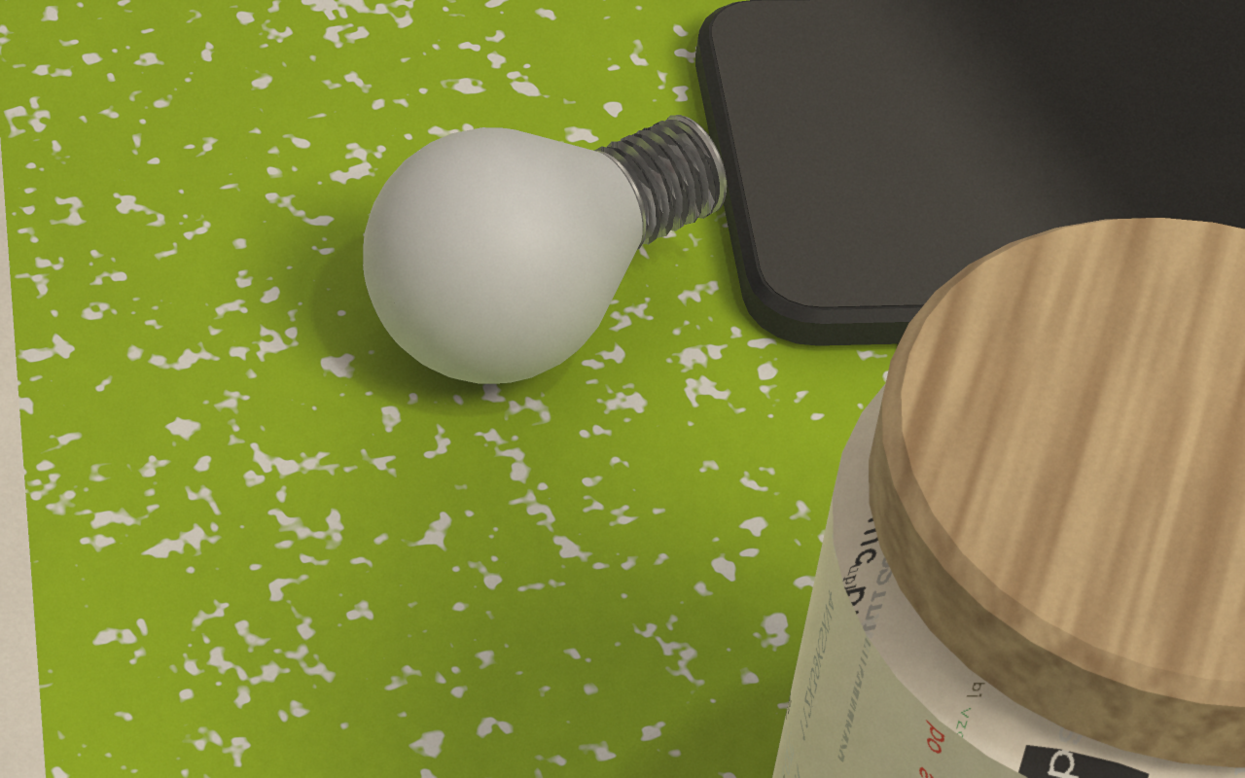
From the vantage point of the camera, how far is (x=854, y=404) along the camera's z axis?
0.64 meters

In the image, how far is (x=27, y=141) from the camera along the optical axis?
0.66m

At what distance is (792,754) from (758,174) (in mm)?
157

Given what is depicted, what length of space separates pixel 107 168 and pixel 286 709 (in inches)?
4.41

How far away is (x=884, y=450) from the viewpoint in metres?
0.49

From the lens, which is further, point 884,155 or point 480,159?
point 884,155

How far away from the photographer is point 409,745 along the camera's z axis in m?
0.59

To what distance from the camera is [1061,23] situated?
27.35 inches

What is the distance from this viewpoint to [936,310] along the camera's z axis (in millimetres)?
501

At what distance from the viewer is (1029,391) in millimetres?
493

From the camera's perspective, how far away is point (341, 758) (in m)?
0.58

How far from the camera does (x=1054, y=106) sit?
68.1 cm

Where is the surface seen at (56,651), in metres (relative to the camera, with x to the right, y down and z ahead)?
(-0.081, 0.038, 0.593)

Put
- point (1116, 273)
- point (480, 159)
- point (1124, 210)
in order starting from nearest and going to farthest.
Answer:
point (1116, 273) → point (480, 159) → point (1124, 210)

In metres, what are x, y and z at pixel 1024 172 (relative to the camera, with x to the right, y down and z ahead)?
(0.065, -0.035, 0.669)

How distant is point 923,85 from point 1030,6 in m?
0.03

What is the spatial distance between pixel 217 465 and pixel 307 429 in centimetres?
1.6

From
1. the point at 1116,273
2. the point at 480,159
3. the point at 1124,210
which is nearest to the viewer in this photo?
the point at 1116,273

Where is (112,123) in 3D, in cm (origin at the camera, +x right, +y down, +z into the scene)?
(-8.2, -4.3, 66.7)

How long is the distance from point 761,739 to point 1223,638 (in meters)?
0.14

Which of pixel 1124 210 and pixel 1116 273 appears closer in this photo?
pixel 1116 273

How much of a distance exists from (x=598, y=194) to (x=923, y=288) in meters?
0.06

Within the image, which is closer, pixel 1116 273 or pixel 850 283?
pixel 1116 273
